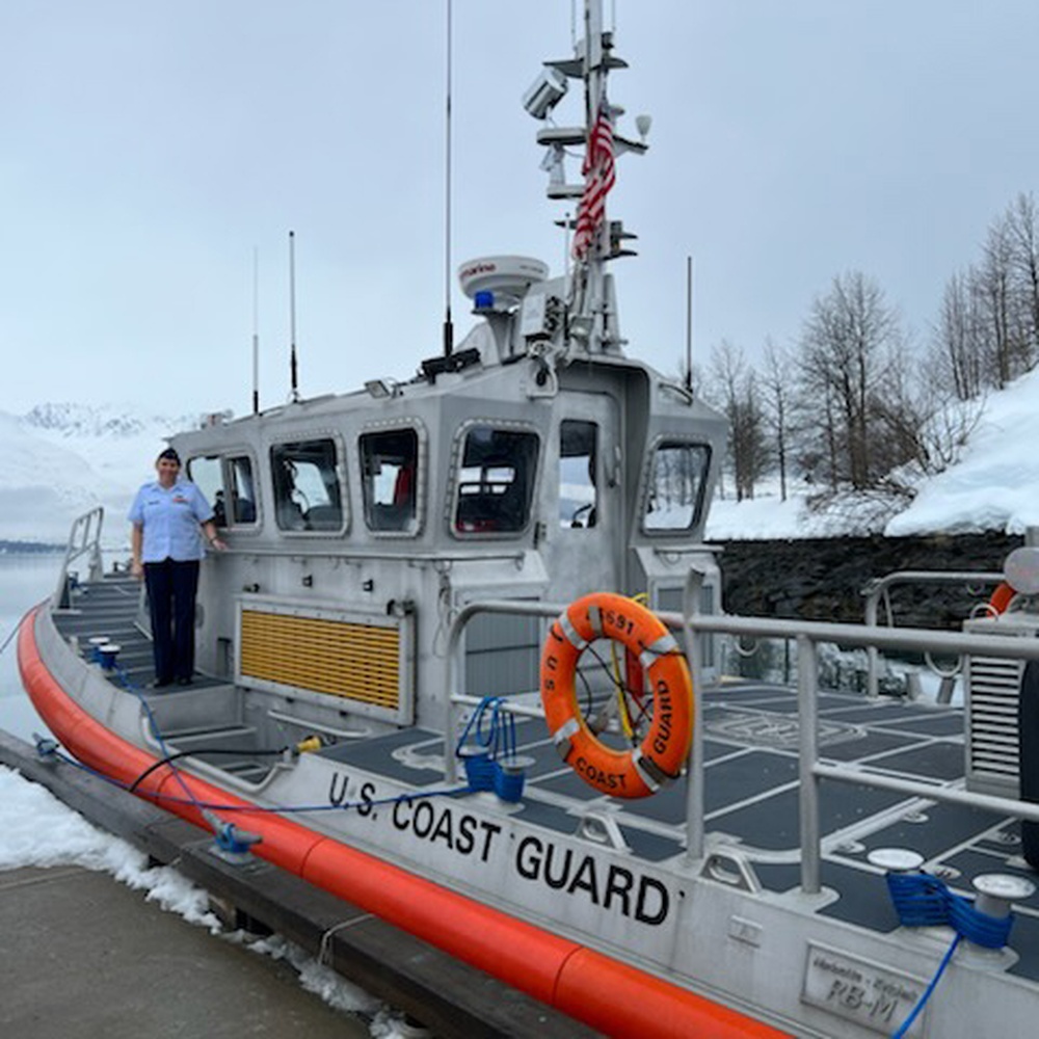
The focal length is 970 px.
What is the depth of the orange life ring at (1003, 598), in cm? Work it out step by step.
Endpoints: (1012, 588), (994, 613)
Physical span ≈ 14.7 cm
Span in pixels = √((1012 − 994)² + (613 − 588)²) = 31 px
Depth = focal length × physical span / span in pixels = 970 × 14.7 / 31 = 460.0 cm
